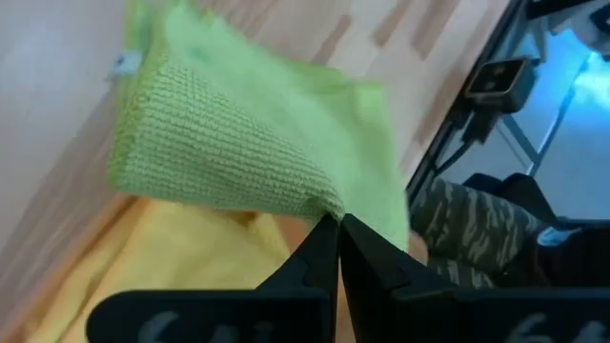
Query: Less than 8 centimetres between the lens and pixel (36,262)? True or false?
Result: False
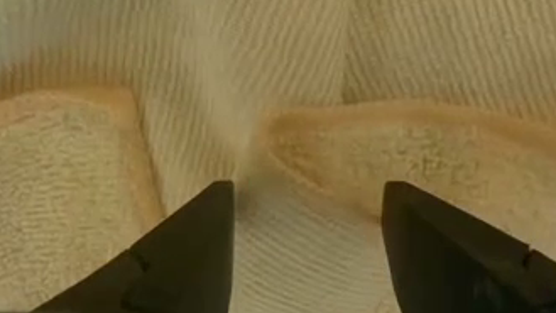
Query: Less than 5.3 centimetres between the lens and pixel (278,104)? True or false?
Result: False
